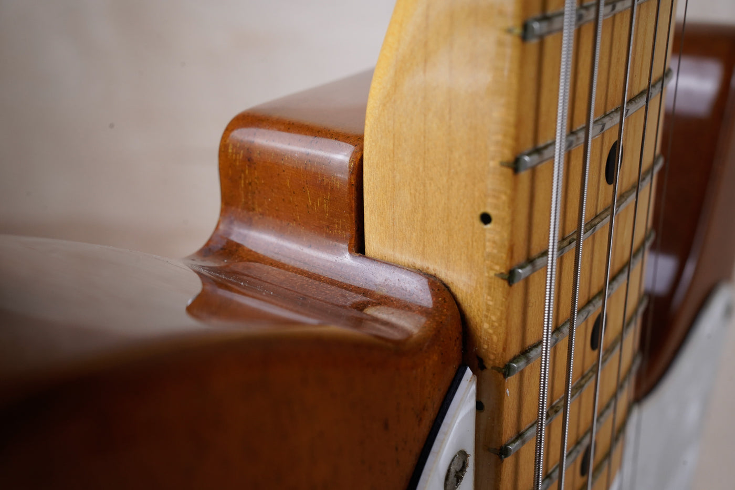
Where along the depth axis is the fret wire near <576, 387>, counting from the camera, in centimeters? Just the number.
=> 18.8
